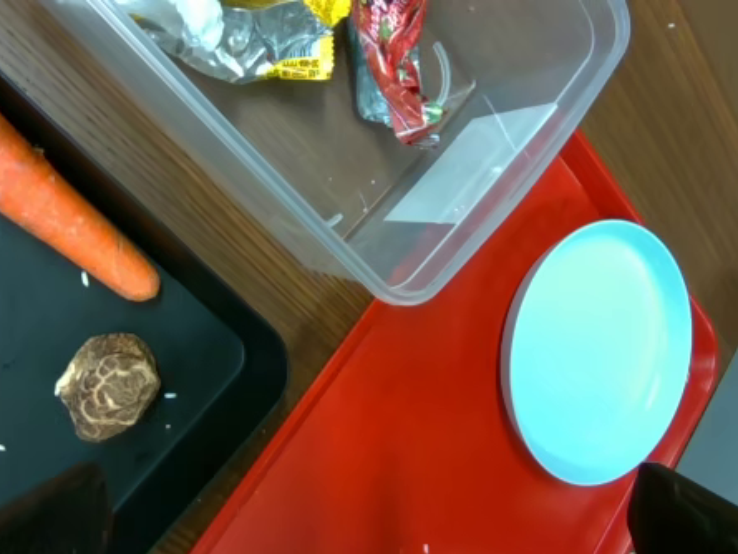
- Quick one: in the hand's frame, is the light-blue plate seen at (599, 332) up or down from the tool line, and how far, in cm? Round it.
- Down 12 cm.
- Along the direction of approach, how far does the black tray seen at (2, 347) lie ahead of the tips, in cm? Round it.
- 12 cm.
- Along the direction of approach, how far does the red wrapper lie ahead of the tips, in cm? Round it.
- 24 cm.
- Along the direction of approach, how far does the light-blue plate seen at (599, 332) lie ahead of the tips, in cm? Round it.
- 27 cm.
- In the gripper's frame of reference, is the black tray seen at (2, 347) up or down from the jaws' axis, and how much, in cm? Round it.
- Down 4 cm.
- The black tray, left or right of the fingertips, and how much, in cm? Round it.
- Left 16 cm.
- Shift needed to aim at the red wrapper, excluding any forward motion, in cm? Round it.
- Right 1 cm and up 7 cm.
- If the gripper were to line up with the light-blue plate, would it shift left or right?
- Right.
